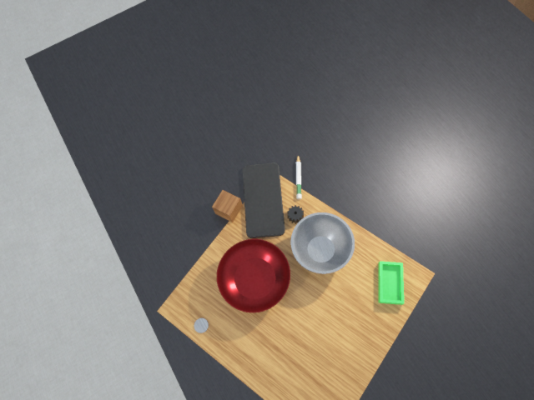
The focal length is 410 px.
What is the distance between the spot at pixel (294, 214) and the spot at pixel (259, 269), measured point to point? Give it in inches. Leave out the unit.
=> 4.8
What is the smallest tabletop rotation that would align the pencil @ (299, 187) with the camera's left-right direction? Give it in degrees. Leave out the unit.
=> 89
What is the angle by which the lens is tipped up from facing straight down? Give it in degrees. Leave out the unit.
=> 22
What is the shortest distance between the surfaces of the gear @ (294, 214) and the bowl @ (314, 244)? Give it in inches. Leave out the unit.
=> 0.7
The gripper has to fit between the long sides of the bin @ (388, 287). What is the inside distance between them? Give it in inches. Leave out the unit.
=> 1.2
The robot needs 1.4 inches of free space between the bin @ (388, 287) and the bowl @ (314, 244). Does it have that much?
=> Yes.
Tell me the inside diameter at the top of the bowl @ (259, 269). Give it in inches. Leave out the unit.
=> 5.0
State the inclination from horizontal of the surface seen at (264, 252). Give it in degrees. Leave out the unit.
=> 37
